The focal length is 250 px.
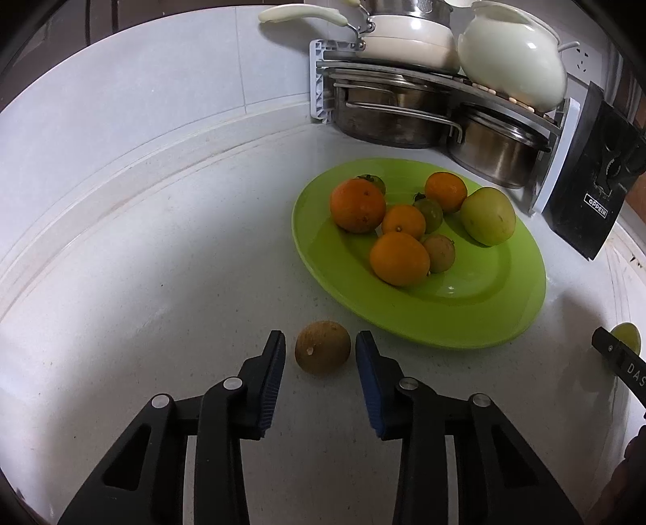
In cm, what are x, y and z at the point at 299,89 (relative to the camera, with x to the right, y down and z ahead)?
(-3.7, -33.3, 35.9)

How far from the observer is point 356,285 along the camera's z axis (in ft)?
0.467

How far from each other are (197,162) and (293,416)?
35.2 cm

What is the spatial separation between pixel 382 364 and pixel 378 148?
32.7 cm

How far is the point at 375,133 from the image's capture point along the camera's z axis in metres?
0.321

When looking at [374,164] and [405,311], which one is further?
[374,164]

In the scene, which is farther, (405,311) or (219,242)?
(219,242)

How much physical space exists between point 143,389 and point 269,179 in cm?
23.6

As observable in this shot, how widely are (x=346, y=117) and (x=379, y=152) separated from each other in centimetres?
8.4

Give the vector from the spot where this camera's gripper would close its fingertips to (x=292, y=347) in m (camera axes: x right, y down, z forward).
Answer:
(-0.015, 0.007, 0.005)

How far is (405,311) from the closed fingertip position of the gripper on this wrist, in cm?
5.0

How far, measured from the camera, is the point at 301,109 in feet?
1.233

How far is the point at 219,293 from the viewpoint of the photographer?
0.160 m

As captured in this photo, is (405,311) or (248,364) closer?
(248,364)

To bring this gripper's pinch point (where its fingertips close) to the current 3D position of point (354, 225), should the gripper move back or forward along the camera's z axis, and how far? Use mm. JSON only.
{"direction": "forward", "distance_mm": 41}

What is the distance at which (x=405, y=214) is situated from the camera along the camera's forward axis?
6.26 inches

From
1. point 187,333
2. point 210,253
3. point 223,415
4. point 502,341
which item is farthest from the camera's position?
point 210,253

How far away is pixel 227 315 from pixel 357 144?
1.018 ft

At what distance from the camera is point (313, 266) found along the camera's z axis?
0.483ft

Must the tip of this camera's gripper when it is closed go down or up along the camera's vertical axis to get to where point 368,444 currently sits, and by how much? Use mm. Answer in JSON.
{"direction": "down", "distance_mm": 49}

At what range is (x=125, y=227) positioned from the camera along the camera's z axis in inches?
8.62

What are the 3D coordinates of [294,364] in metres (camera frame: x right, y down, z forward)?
(-0.014, 0.049, 0.129)

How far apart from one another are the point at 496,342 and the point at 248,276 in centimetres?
16.5

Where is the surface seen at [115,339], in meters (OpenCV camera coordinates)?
(-0.151, 0.049, 0.132)

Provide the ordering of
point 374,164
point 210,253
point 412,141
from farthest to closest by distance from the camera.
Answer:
point 412,141, point 374,164, point 210,253

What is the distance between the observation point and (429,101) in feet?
0.877

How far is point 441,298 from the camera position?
0.147m
